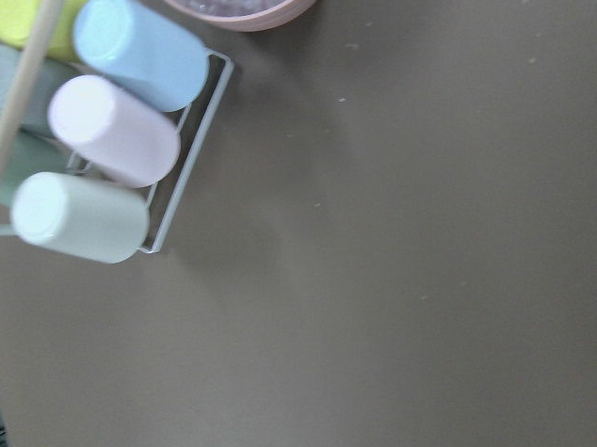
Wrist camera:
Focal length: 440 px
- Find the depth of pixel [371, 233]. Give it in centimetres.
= 44.1
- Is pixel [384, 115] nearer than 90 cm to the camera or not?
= yep
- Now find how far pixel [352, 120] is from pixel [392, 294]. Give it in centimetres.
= 17.8
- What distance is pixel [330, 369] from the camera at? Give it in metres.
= 0.455
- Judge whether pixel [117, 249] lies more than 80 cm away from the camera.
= nope
